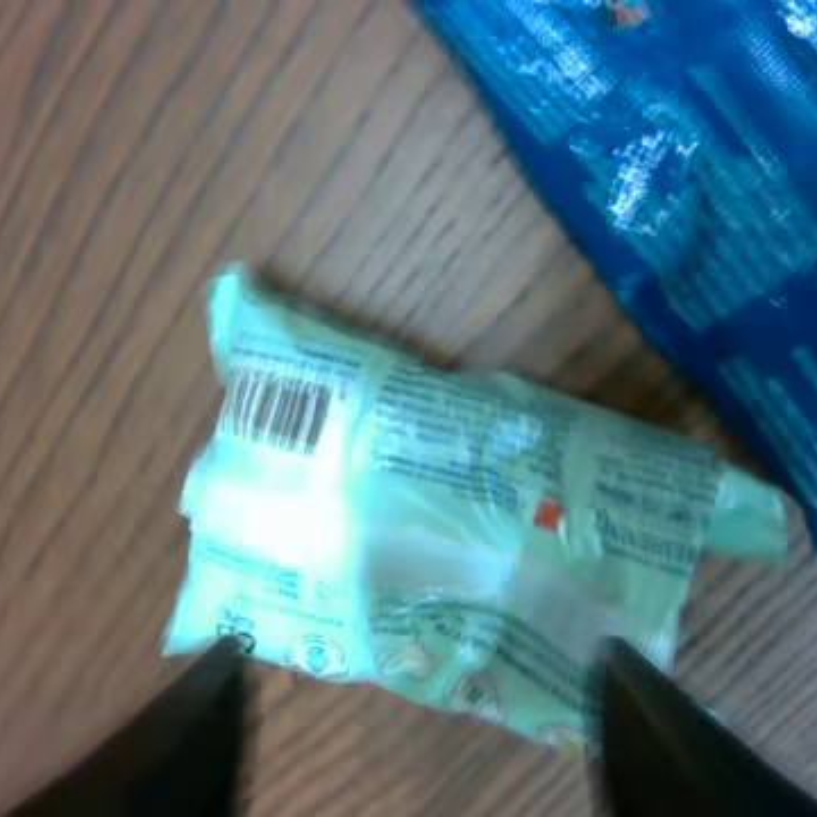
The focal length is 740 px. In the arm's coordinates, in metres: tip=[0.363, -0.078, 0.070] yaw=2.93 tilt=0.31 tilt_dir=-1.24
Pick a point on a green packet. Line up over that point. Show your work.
Green packet: at (452, 523)
Going straight down, the gripper lands at: (459, 544)
Error right in the image ≈ -0.002 m
Error up in the image ≈ 0.005 m
Image right, in the arm's axes = (cos(yaw), sin(yaw)) = (cos(2.93), sin(2.93)) = (-0.978, 0.210)
Image up, in the arm's axes = (-sin(yaw), cos(yaw)) = (-0.210, -0.978)
Move = error right × image right + error up × image up = -0.002 × (-0.978, 0.210) + 0.005 × (-0.210, -0.978) = (0.001, -0.005) m
Target = tip + move = (0.363, -0.078) + (0.001, -0.005) = (0.364, -0.083) m
Distance to move = √(0.001² + (-0.005)²) = 0.005 m
Lined up before moving (within 0.02 m)? 0.005 < 0.02, so yes
